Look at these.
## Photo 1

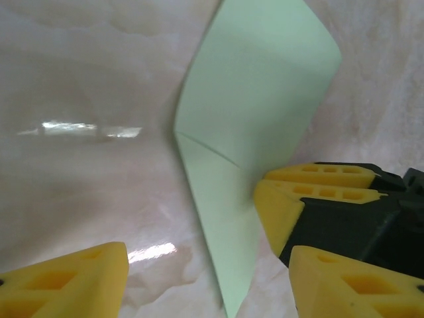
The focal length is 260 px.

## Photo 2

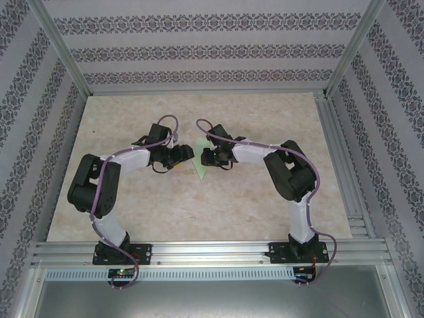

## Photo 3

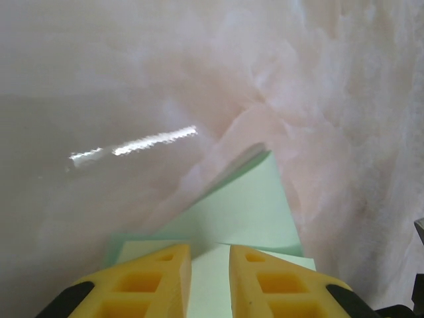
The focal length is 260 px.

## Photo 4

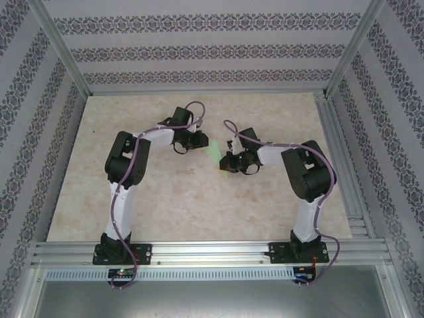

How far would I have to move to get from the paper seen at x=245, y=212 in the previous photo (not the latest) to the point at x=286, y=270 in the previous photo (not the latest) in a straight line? 4.2 centimeters
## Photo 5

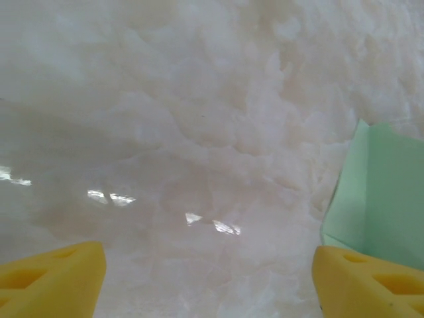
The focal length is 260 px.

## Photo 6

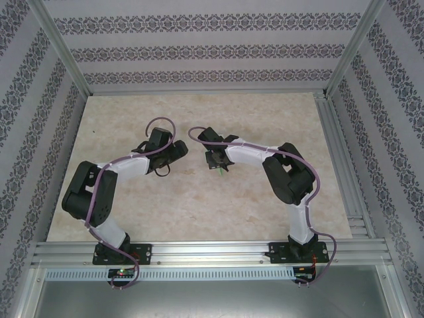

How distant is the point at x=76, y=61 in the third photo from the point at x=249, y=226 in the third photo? 8.8 centimeters
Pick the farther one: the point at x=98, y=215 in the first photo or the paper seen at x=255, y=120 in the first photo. The paper seen at x=255, y=120 in the first photo
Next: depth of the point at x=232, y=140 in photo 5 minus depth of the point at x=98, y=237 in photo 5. 3.4 centimeters
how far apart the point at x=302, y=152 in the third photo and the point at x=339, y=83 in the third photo 5.2 centimeters
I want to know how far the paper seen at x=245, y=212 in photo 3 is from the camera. 11.1 centimeters
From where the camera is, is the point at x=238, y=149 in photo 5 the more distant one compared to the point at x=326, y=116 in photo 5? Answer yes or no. No
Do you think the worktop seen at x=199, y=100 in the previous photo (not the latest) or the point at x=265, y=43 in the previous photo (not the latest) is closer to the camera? The worktop seen at x=199, y=100 in the previous photo (not the latest)
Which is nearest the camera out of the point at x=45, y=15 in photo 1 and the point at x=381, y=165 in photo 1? The point at x=45, y=15 in photo 1
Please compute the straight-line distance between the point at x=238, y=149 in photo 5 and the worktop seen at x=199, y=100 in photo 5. 3.7 centimeters
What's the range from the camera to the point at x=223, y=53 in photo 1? 13.3 centimeters
